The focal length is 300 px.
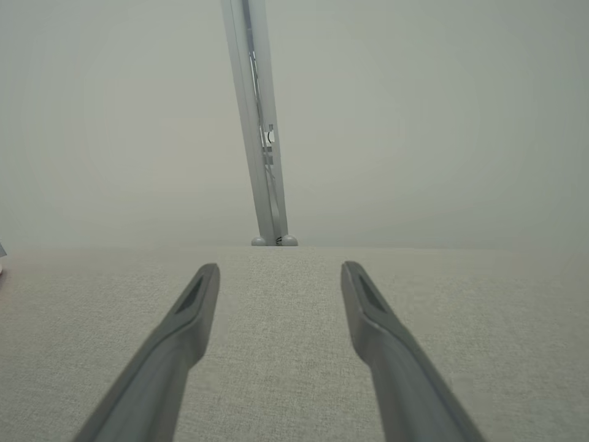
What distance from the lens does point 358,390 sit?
21.5 centimetres

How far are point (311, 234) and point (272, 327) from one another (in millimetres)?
472

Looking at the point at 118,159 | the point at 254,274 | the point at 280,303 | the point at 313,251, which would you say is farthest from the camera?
the point at 118,159

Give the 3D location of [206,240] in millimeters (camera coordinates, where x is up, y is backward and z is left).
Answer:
(-53, -788, 235)

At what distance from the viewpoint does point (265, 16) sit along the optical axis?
0.578 m

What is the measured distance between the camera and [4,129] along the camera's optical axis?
764 millimetres

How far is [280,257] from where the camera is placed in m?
0.418

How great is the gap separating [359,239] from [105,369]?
577 millimetres

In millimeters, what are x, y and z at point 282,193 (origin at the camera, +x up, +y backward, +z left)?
(64, -714, 30)

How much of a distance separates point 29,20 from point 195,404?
87.9 centimetres

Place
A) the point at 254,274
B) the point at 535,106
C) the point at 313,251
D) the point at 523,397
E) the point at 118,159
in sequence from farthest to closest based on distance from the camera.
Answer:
the point at 118,159 → the point at 535,106 → the point at 313,251 → the point at 254,274 → the point at 523,397

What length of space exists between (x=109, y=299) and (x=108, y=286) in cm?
3.5

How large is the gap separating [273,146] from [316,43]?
20.5cm

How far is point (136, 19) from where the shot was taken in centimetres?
60.3

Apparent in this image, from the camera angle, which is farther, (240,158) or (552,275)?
(240,158)

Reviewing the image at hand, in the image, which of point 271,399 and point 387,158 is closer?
point 271,399

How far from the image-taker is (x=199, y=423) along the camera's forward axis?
0.639 ft

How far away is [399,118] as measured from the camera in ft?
1.967

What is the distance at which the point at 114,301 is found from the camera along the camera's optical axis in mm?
333

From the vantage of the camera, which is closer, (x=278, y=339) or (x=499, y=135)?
(x=278, y=339)

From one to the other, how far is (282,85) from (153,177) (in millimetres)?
384

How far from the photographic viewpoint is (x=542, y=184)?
1.942 feet

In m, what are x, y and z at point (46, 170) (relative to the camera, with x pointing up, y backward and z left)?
(0.140, -0.793, 0.682)
